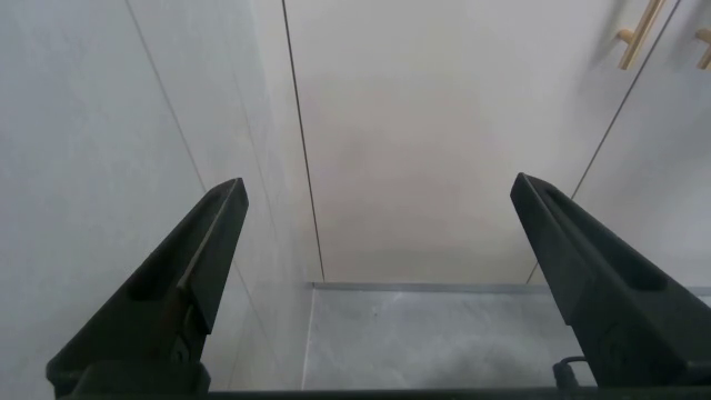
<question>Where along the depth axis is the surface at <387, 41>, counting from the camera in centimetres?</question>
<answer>39.7 cm.</answer>
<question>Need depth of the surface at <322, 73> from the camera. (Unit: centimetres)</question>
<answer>42.4 cm.</answer>
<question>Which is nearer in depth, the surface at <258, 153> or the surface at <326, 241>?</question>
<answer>The surface at <258, 153>.</answer>
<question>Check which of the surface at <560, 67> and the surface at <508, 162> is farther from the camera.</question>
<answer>The surface at <508, 162>.</answer>
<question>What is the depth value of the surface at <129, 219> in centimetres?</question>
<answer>17.3 cm.</answer>
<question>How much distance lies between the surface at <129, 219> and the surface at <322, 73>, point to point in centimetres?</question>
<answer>30.6 cm.</answer>
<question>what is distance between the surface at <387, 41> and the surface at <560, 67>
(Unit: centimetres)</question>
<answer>20.4 cm.</answer>
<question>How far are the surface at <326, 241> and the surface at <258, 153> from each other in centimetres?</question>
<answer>28.8 cm.</answer>
